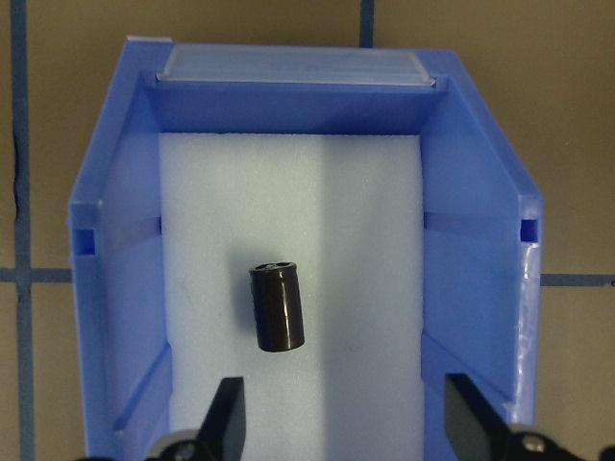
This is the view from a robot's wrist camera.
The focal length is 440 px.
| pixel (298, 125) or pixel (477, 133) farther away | Pixel (298, 125) |
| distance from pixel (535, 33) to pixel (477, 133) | 0.157 meters |
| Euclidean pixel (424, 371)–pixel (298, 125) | 0.188 meters |
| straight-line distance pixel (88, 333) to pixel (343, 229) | 0.168 meters |
